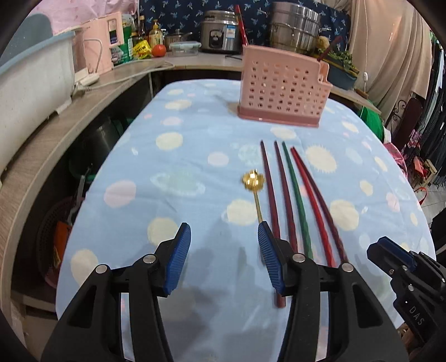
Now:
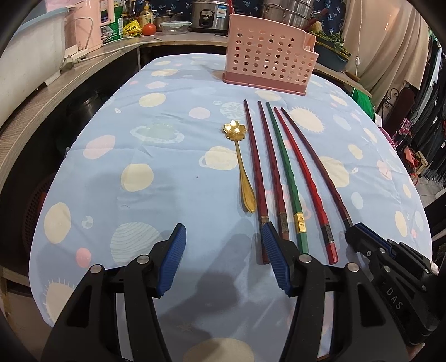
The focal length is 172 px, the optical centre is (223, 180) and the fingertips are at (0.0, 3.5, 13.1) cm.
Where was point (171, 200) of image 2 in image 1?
[196, 255]
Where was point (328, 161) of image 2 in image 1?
[339, 204]
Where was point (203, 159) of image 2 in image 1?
[225, 213]
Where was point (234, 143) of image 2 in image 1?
[253, 195]
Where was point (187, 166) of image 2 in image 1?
[210, 221]
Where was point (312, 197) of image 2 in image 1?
[323, 246]
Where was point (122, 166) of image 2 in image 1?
[147, 219]
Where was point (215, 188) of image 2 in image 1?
[237, 243]
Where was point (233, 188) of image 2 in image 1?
[253, 243]
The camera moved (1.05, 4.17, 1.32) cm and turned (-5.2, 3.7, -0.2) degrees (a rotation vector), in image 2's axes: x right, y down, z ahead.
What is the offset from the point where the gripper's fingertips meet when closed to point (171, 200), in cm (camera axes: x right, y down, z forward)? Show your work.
In image 1: (196, 255)
Lens distortion: too large to triangulate
Depth by eye ~ 14.4 cm
Right of the camera = (x - centre x) * depth / focal length = (171 - 223) * 14.4 / 172 = -4.4 cm
Down from the camera = (y - centre y) * depth / focal length = (200 - 180) * 14.4 / 172 = 1.7 cm
From the fingertips = (right, down, depth) - fingertips = (-4.4, 1.7, 14.4) - (0.0, 3.5, 13.1) = (-4.4, -1.8, 1.3) cm
Is that point where the fingertips would close? no
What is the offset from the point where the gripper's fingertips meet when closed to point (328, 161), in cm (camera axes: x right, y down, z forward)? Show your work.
In image 1: (339, 204)
Lens distortion: too large to triangulate
Depth by eye ~ 19.8 cm
Right of the camera ~ 14.0 cm
Down from the camera ~ -2.6 cm
From the fingertips = (right, down, depth) - fingertips = (14.0, -2.6, 19.8) - (0.0, 3.5, 13.1) = (14.0, -6.1, 6.7) cm
Is that point where the fingertips would close? no
